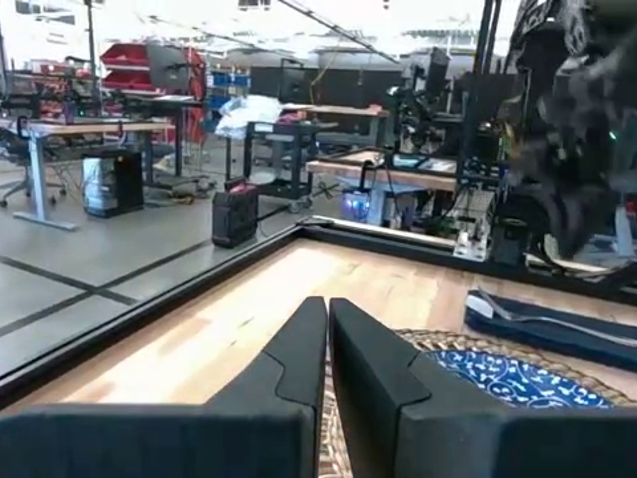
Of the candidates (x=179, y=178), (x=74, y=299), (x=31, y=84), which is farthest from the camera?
(x=179, y=178)

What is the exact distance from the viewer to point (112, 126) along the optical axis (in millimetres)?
3447

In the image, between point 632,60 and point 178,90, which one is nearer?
point 632,60

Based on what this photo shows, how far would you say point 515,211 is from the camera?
2.264 ft

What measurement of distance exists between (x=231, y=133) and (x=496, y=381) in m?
3.552

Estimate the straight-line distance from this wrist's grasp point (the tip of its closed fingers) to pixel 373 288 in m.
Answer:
0.537

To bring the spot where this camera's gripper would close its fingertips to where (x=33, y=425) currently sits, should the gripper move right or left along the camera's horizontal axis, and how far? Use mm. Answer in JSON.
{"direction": "left", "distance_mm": 26}

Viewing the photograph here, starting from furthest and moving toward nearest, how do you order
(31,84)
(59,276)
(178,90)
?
(178,90), (31,84), (59,276)

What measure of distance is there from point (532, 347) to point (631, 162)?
224 mm

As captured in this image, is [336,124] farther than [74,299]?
Yes

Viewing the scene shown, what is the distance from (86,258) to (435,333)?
111.27 inches

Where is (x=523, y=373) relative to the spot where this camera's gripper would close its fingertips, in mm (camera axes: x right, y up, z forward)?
(190, -107, 306)

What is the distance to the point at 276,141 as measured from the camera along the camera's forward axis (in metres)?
3.870

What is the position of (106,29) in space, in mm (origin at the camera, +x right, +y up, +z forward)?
(-2174, 2147, 4262)

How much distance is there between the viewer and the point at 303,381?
6.4 cm

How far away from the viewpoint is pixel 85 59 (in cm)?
414.0

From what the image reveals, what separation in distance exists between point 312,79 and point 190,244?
6.976 feet

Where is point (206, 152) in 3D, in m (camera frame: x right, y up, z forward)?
(-1.366, 1.054, 5.149)

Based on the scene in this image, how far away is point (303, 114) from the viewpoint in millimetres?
3753

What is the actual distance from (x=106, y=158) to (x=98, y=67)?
1048 mm

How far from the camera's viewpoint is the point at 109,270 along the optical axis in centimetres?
262.3

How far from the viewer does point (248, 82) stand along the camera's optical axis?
4.327m

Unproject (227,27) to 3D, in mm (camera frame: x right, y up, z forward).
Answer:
(-935, 2168, 4349)

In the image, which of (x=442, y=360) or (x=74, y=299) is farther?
(x=74, y=299)

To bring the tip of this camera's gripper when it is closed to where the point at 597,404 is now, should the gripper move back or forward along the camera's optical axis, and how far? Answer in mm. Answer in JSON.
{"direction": "forward", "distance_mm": 265}

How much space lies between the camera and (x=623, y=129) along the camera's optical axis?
1.493ft

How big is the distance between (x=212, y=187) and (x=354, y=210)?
240.0 cm
